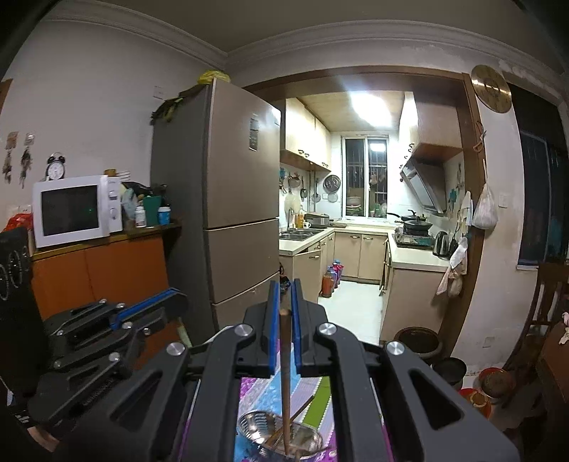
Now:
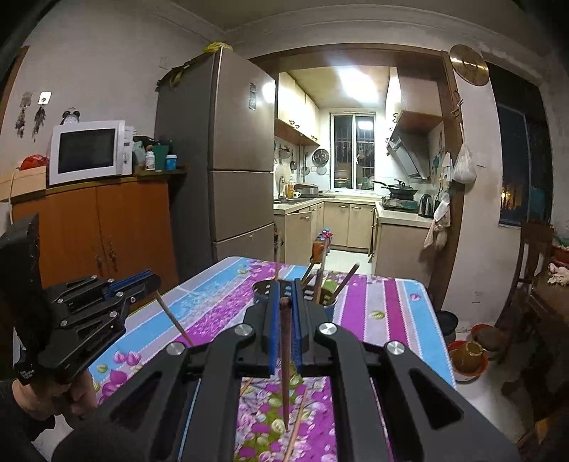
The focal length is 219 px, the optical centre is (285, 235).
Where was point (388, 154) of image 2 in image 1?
[402, 180]
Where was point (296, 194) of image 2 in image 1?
[306, 224]
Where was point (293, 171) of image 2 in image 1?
[304, 199]
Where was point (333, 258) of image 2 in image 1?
[343, 290]
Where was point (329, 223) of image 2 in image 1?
[340, 254]
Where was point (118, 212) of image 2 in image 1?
[110, 273]
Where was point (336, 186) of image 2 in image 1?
[348, 213]
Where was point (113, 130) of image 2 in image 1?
[95, 187]
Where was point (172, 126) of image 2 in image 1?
[166, 169]
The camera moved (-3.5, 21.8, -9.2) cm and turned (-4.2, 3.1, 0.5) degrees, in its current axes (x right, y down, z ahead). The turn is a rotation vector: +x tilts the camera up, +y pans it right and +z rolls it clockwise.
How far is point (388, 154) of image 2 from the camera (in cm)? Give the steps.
Same point in image 1: (402, 180)
Lens distortion: too large to triangulate
Depth ≈ 304.5 cm
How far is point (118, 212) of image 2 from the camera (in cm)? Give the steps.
Same point in image 1: (110, 273)
Lens distortion: too large to triangulate
Depth ≈ 73.9 cm
